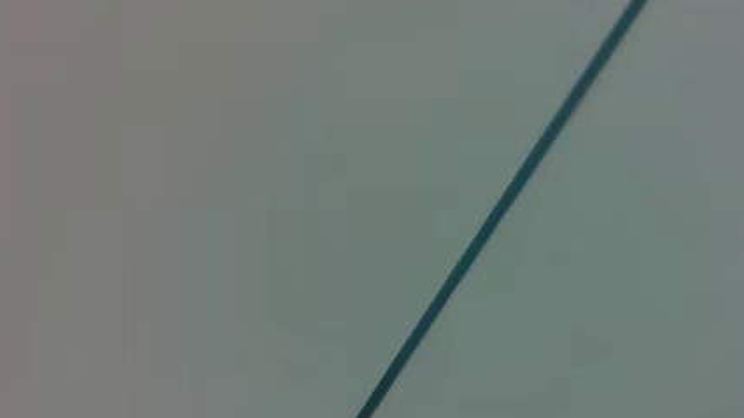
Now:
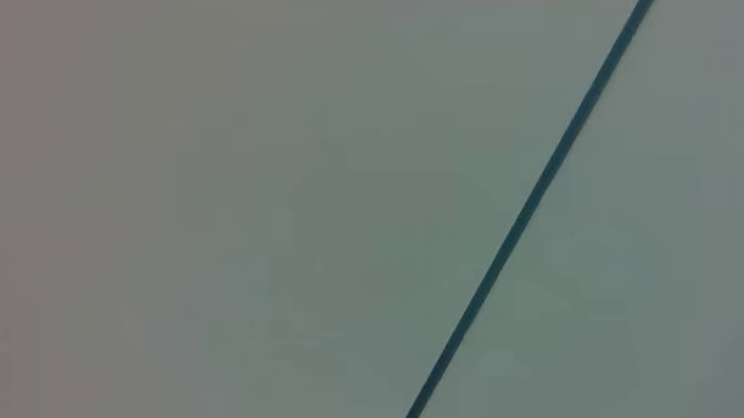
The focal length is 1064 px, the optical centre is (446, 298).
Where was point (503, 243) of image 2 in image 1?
[471, 242]
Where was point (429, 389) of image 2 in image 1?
[381, 392]
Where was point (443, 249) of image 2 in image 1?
[407, 243]
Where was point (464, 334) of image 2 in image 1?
[423, 337]
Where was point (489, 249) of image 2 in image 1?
[456, 247]
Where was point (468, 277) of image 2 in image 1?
[431, 275]
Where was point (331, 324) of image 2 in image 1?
[281, 315]
